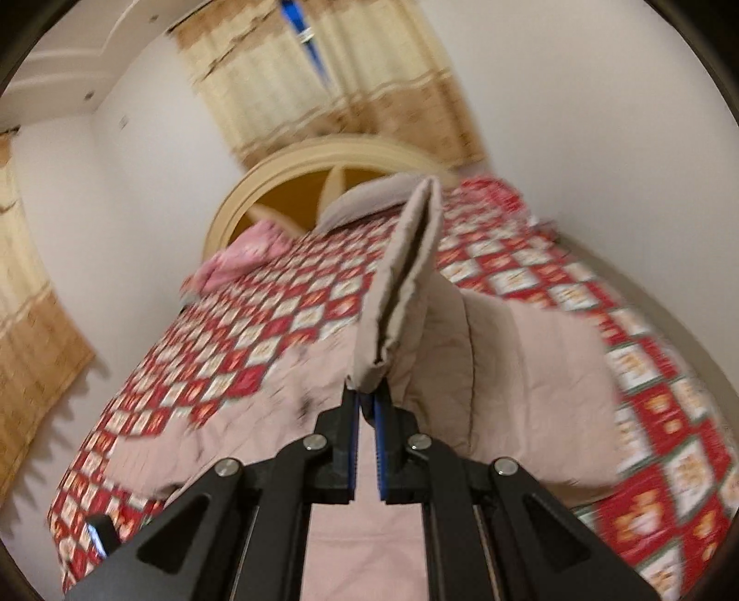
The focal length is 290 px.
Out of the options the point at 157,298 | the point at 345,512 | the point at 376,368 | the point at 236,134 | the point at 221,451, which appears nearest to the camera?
the point at 376,368

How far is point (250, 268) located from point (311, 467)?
1360mm

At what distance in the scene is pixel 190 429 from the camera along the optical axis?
40.5cm

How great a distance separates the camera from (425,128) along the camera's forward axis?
50.47 inches

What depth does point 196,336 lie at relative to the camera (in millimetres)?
888

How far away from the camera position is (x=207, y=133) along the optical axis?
1.342 m

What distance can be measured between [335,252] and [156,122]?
5.871 feet

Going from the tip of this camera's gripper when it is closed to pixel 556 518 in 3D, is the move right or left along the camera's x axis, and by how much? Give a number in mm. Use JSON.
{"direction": "right", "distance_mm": 47}

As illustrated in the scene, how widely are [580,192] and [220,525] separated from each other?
1.720m

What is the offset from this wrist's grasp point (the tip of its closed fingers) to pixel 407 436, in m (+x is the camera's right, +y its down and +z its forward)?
(0.013, 0.001, -0.047)

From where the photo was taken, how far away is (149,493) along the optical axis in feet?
1.097

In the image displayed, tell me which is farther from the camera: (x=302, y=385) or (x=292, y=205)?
(x=292, y=205)

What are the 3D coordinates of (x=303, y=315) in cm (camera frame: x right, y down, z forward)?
(-14.7, -0.2, 70.1)

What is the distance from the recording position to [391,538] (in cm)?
20.4

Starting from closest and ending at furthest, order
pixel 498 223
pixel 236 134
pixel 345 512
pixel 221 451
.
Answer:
1. pixel 345 512
2. pixel 221 451
3. pixel 498 223
4. pixel 236 134

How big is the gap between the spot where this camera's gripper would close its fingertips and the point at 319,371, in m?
0.304

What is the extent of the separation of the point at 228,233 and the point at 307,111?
0.914m

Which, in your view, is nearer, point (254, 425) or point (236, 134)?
point (254, 425)

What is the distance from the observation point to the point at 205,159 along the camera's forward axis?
1.437 metres

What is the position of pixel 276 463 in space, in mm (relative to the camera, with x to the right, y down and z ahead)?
(-23, 40, 68)

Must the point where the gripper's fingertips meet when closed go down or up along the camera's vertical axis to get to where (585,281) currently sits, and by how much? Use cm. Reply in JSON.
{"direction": "up", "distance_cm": 10.9}

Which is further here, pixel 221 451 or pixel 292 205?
pixel 292 205

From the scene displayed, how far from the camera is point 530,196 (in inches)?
56.06

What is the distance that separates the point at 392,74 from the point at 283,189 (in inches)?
36.55

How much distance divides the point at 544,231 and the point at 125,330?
9.492 ft

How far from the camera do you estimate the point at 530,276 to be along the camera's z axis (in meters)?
0.512

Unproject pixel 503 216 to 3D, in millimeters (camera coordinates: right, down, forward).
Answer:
(495, -351, 860)
